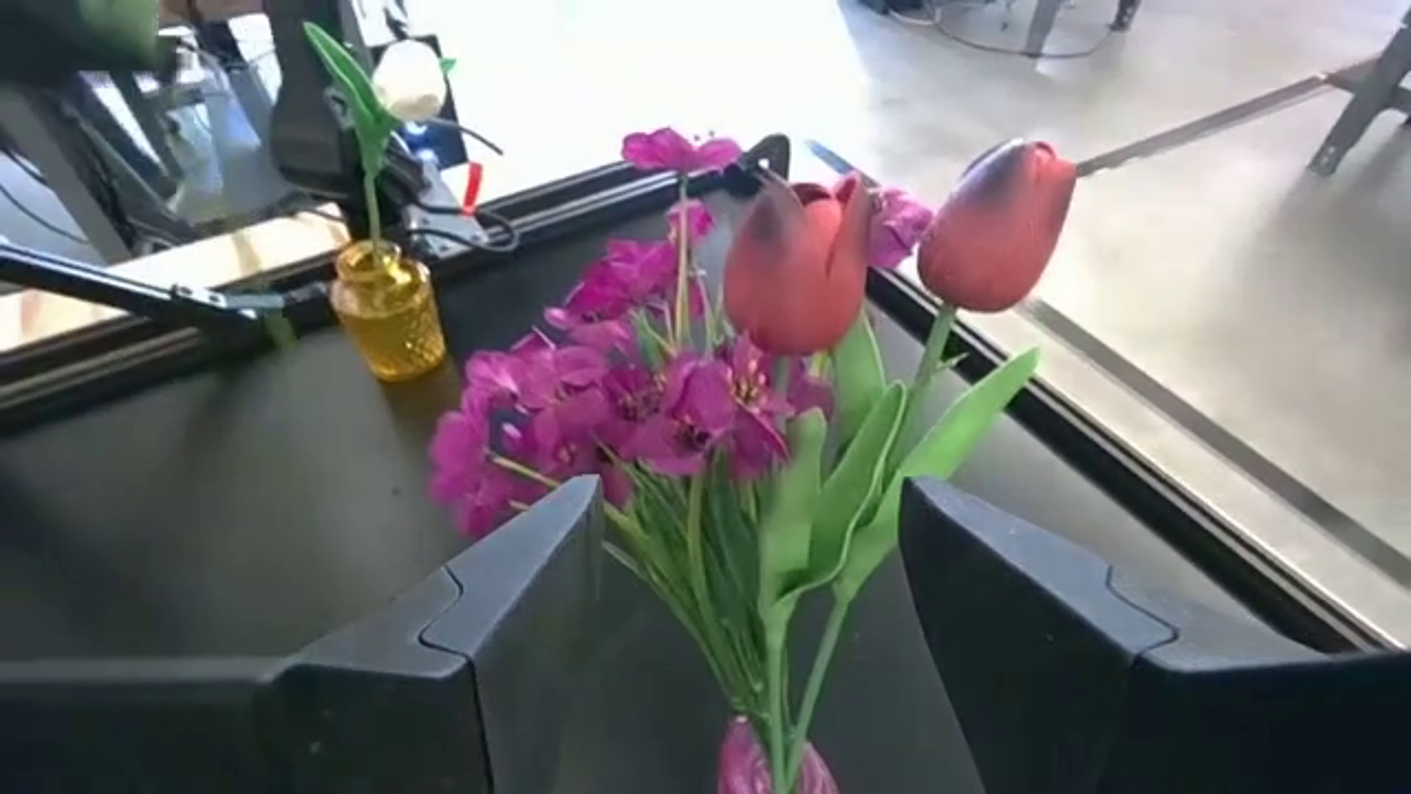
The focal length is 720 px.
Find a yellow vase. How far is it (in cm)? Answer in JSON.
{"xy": [380, 294], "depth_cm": 53.2}
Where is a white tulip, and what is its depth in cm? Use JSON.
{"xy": [408, 80], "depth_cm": 36.0}
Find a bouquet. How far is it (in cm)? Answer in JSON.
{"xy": [752, 528], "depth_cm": 22.2}
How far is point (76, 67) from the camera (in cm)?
28.4
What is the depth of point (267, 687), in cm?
3.5
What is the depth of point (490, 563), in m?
0.075
